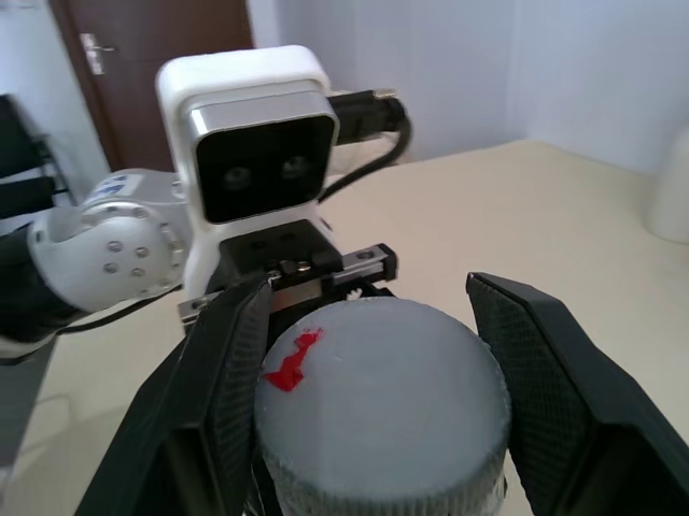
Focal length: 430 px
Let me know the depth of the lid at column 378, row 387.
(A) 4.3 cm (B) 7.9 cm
(B) 7.9 cm
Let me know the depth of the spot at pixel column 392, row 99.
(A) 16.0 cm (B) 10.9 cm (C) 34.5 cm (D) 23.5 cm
(A) 16.0 cm
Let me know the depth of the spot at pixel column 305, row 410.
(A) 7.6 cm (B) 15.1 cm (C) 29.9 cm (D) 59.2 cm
(A) 7.6 cm
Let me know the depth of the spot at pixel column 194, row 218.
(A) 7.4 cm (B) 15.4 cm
(B) 15.4 cm
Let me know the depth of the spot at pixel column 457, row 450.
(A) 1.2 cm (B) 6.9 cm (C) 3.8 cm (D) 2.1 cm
(B) 6.9 cm
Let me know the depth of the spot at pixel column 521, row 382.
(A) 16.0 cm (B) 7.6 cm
(B) 7.6 cm
